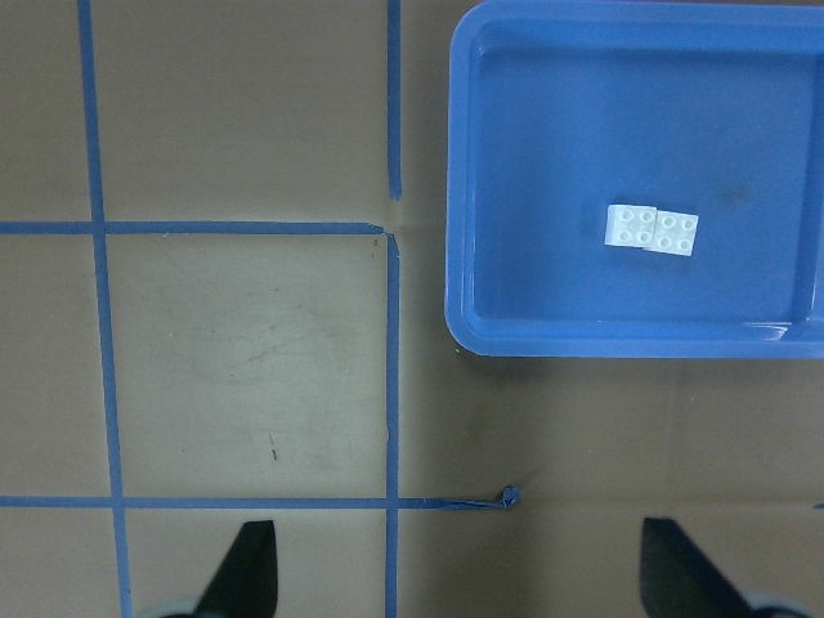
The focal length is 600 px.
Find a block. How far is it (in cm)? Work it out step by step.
Pixel: (631, 224)
Endpoints: (607, 224), (653, 227)
Span in pixels = √((653 - 607)² + (227 - 224)²) = 46 px
Physical span ≈ 3.5 cm
Distance = focal length · physical span / span in pixels = 600 · 3.5 / 46 = 45.7 cm
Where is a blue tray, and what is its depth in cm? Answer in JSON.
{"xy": [683, 108], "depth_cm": 47.5}
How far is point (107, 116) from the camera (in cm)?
48.2
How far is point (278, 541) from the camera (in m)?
0.53
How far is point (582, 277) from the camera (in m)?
0.50
